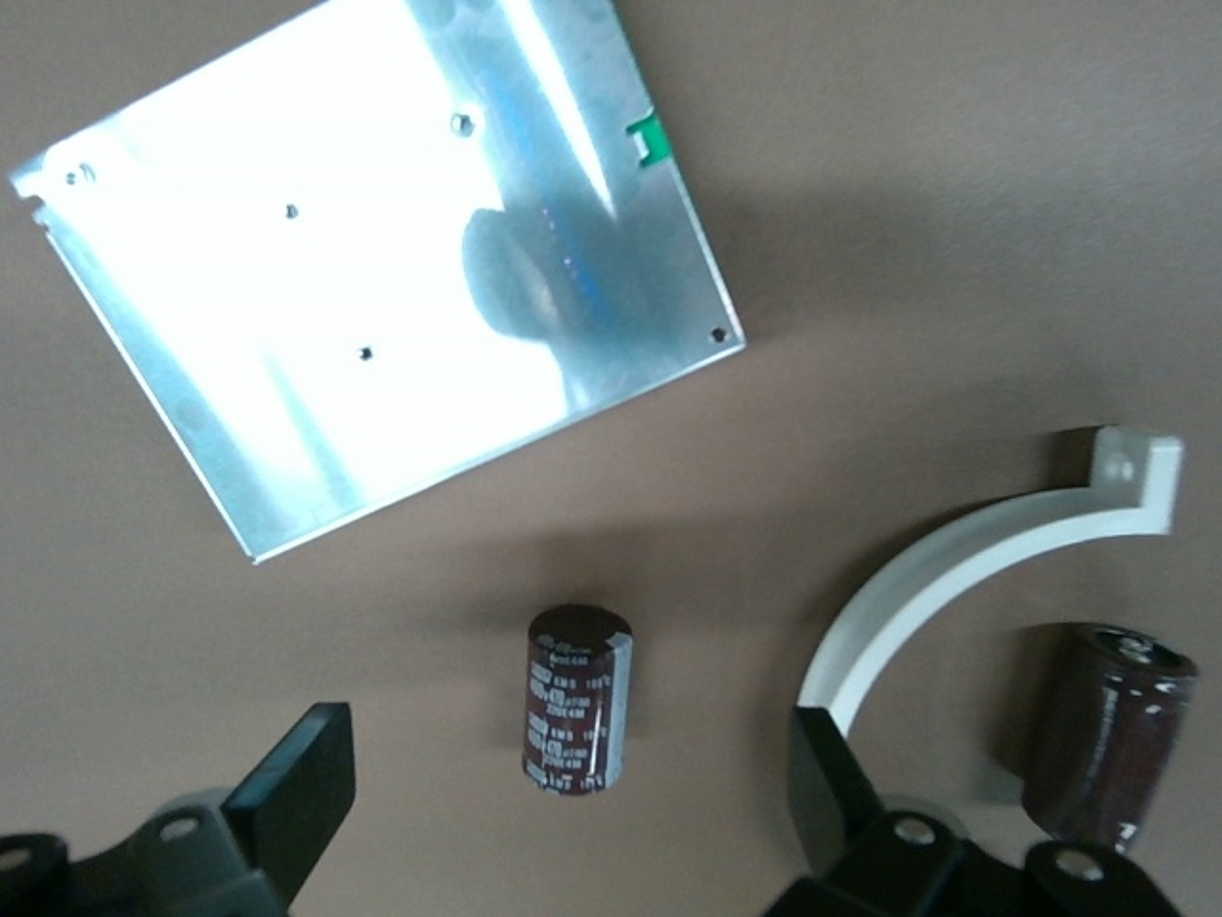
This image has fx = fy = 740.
What would the small dark capacitor at x=575, y=700 measure tip to tip? Measure in m. Answer in JSON.
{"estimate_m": 0.053}

What is the depth value of the white curved bracket at x=955, y=560? Measure in m. Answer in JSON.
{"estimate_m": 0.198}

What's the small dark capacitor at x=575, y=700's width? Measure in m. Answer in JSON.
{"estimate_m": 0.028}

How far does the silver plate at x=382, y=258 sit from the small dark capacitor at x=575, y=700? Measure in m. Answer in JSON.
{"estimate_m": 0.123}

